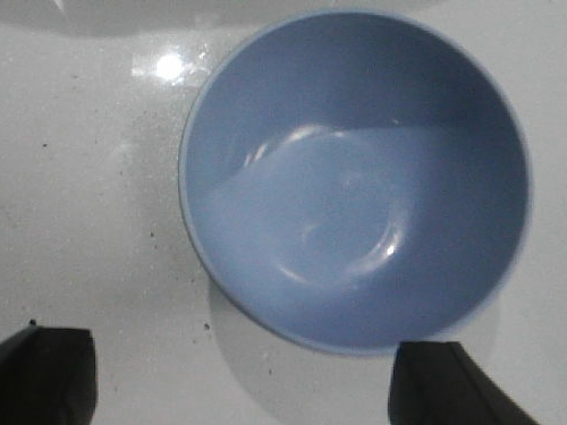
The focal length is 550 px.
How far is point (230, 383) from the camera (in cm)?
25.2
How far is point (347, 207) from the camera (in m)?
0.265
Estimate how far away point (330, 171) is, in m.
0.267
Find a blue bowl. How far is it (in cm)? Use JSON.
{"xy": [354, 176], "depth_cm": 26.7}
